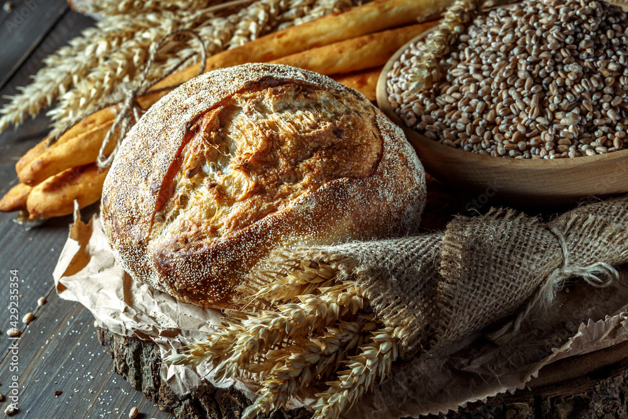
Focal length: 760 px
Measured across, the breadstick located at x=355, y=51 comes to 1.9 cm.
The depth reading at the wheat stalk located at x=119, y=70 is 46.9 cm.
